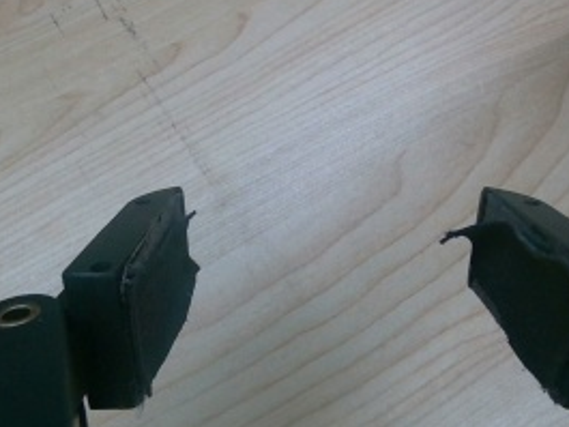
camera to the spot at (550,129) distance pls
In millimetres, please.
192 millimetres
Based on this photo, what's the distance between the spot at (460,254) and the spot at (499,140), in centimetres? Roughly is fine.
5 centimetres
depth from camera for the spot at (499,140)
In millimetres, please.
190 millimetres
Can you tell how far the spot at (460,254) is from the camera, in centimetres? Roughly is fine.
17 centimetres
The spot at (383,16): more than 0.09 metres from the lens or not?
Yep
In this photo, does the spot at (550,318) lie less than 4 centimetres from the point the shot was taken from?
Nope
